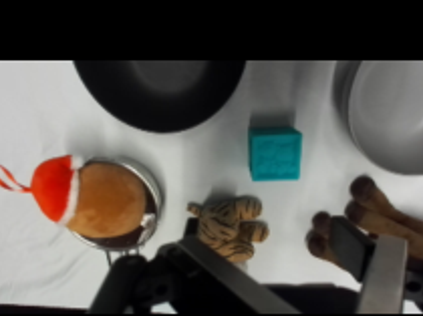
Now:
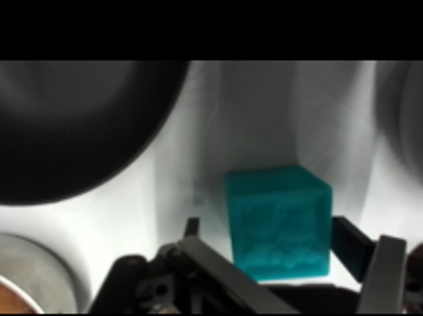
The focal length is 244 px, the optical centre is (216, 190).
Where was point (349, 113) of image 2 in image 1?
[318, 98]
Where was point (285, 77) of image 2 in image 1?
[285, 77]
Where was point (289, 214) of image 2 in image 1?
[281, 146]
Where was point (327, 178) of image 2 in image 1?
[305, 134]
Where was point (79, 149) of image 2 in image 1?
[177, 109]
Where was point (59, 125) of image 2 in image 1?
[164, 96]
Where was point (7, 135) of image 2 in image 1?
[141, 100]
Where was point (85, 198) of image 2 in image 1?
[171, 138]
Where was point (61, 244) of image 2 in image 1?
[154, 164]
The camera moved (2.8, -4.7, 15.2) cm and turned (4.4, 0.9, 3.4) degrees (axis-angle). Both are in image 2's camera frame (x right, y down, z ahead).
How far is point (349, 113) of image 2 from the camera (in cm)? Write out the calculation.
In image 1: (318, 98)
Lens distortion: small
With the camera's turn undone = (318, 98) rotated by (-4.4, -0.9, -3.4) degrees = (306, 114)
Parallax in x = 306 − 349 = -43 px
Pixels from centre = 306 − 216 = 90 px
Depth = (focal length × move right − pixels from centre × move ahead) ÷ parallax = (244 × 2.8 − 90 × 15.2) ÷ (-43) = (683.2 − 1368) ÷ (-43) = -684.8 ÷ (-43) = 15.9 cm
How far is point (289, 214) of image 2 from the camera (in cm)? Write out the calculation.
In image 1: (281, 146)
Lens distortion: small
With the camera's turn undone = (281, 146) rotated by (-4.4, -0.9, -3.4) degrees = (274, 162)
Parallax in y = 162 − 214 = -52 px
Pixels from centre = 162 − 190 = -28 px
Depth = (focal length × move down − pixels from centre × move ahead) ÷ parallax = (244 × (-4.7) − (-28) × 15.2) ÷ (-52) = (-1146.8 − (-425.6)) ÷ (-52) = -721.2 ÷ (-52) = 13.9 cm
